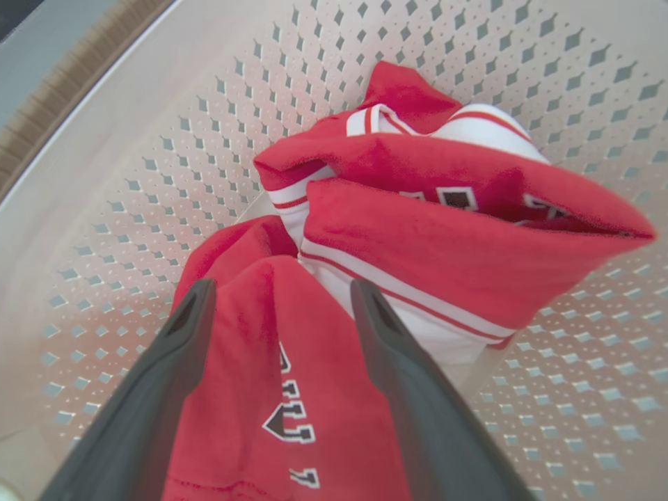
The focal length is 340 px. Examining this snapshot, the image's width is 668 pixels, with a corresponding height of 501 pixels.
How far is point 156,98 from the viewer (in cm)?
14.3

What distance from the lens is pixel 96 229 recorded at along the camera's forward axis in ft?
0.517

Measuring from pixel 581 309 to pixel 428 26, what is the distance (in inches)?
5.64

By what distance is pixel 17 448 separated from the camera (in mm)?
116

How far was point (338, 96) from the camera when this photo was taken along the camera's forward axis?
0.711 feet

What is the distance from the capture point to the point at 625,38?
0.397ft

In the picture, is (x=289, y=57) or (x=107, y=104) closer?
(x=107, y=104)

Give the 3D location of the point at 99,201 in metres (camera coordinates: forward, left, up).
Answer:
(0.150, 0.113, 0.024)

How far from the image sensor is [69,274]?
157 mm

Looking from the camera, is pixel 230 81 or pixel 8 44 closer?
pixel 230 81

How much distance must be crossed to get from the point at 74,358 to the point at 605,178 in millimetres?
267

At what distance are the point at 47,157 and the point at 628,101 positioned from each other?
0.223m

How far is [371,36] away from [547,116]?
0.305 feet

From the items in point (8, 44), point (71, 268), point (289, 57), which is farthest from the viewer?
point (8, 44)

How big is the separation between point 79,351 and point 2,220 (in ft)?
0.285

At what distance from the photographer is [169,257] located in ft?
0.722

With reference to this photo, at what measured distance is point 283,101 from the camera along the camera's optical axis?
0.678ft

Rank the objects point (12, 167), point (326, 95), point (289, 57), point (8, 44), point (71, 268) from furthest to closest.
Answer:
1. point (8, 44)
2. point (326, 95)
3. point (289, 57)
4. point (71, 268)
5. point (12, 167)

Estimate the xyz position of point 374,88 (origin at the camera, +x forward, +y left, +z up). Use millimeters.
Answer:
(201, -24, 95)

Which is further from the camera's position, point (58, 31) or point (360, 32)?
point (58, 31)

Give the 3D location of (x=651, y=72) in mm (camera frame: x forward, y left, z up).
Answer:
(122, -110, 61)

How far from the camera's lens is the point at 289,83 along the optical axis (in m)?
0.199

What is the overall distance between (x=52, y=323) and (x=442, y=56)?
23.6cm
